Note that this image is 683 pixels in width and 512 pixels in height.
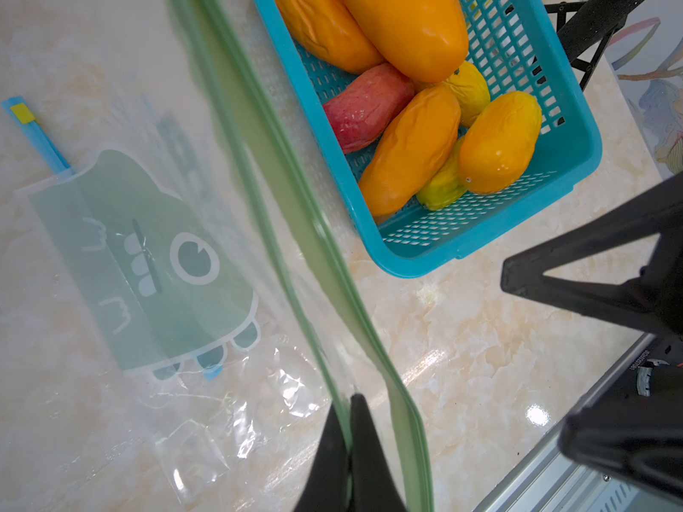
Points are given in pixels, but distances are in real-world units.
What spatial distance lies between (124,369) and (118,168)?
15.4 cm

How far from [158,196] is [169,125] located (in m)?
0.061

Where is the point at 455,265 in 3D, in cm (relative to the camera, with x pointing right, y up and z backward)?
(13.1, -0.9, -32.5)

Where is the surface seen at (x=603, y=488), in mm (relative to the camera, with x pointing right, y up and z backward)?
(321, -266, -347)

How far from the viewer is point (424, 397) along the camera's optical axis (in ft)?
0.981

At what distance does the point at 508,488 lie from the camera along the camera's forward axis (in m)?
0.314

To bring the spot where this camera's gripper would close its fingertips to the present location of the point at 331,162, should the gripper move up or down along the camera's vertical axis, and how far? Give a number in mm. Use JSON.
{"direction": "up", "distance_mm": 105}

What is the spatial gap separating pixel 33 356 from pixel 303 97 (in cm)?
26.5

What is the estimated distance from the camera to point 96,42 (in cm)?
25.3

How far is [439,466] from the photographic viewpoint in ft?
0.969

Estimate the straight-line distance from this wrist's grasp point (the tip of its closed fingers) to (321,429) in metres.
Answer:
0.202

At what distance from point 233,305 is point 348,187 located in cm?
14.8

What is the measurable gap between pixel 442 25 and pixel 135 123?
0.881 ft

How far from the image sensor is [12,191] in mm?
228

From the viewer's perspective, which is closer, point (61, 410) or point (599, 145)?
point (61, 410)

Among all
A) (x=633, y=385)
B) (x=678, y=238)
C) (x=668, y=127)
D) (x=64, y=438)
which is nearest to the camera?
(x=678, y=238)

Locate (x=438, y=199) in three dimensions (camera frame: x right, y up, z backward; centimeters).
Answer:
(9.7, 5.3, -28.2)

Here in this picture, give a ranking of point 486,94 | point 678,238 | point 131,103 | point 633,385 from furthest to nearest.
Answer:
point 633,385, point 486,94, point 131,103, point 678,238

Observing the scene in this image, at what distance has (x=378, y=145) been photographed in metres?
0.271

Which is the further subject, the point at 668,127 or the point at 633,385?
the point at 668,127

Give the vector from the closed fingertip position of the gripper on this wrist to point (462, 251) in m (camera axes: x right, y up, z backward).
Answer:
(0.086, 0.052, -0.112)

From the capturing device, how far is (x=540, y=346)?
1.132ft

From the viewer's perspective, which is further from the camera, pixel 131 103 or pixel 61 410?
pixel 131 103

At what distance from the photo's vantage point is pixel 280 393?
0.263 metres

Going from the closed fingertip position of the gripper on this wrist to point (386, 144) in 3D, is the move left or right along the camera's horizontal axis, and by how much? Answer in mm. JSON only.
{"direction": "right", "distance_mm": 37}

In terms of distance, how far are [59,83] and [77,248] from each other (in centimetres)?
13.1

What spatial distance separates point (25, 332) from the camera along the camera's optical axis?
223 millimetres
